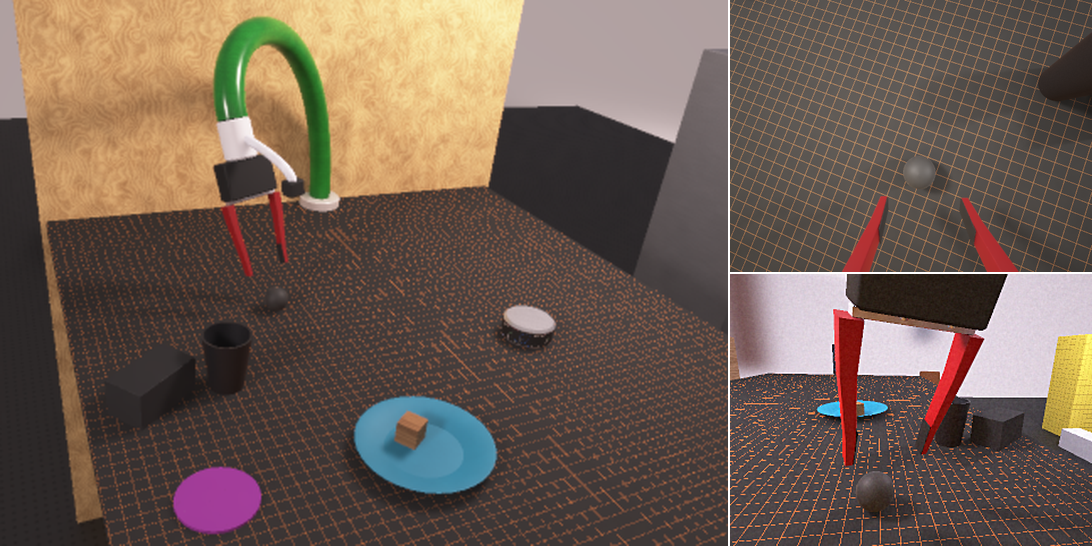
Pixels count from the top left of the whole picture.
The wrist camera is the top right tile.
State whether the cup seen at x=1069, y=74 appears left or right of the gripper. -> Looks like right.
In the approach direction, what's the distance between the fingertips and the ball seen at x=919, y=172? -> Still 3.6 cm.
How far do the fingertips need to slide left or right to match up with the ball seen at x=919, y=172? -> Estimate: 0.3 cm left.
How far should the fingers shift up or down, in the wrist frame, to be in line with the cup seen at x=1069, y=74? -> Nudge it 11.4 cm up.
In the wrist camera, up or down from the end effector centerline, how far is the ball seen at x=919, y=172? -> Move 1.1 cm up.
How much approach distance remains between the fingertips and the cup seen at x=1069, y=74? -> The cup seen at x=1069, y=74: 5.8 cm.
